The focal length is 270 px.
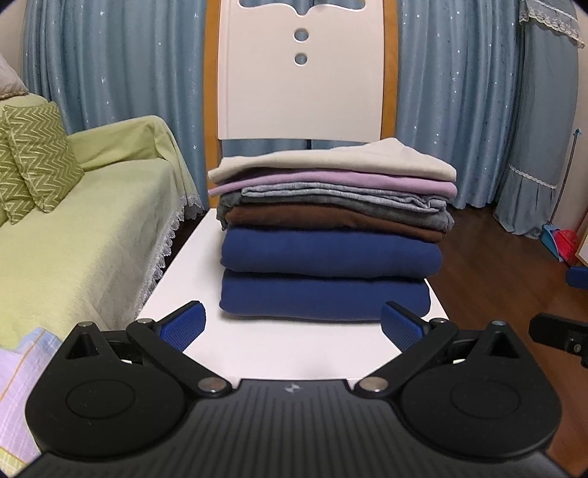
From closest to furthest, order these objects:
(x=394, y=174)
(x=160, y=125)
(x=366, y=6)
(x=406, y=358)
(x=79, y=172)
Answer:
(x=406, y=358), (x=394, y=174), (x=366, y=6), (x=79, y=172), (x=160, y=125)

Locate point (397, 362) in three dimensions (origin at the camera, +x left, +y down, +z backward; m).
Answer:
(-0.028, 0.034, -0.068)

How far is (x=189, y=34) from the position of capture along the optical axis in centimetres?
86.9

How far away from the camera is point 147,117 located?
2.910 feet

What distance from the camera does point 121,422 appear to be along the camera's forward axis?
41 millimetres

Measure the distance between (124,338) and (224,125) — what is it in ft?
1.541

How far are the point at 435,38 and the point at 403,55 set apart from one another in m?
0.191

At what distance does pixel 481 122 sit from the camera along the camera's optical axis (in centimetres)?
110.2

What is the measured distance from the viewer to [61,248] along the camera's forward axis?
44.5 centimetres

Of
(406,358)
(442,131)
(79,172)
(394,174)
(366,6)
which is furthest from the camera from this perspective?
(442,131)

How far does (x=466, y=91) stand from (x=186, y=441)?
1587 millimetres

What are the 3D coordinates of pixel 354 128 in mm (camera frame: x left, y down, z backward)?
(-105, -198, -461)

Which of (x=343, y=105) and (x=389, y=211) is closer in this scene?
(x=389, y=211)

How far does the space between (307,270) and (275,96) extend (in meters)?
0.345

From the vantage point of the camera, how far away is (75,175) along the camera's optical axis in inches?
28.07

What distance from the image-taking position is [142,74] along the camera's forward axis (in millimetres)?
916

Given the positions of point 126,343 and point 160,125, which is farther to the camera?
point 160,125

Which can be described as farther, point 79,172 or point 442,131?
point 442,131

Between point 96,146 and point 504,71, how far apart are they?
6.381 ft

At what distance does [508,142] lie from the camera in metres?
1.221

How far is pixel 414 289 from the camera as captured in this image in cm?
26.3

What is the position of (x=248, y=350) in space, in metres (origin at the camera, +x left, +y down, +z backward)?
(0.048, 0.114, -0.265)

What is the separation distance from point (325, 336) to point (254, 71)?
0.440 m
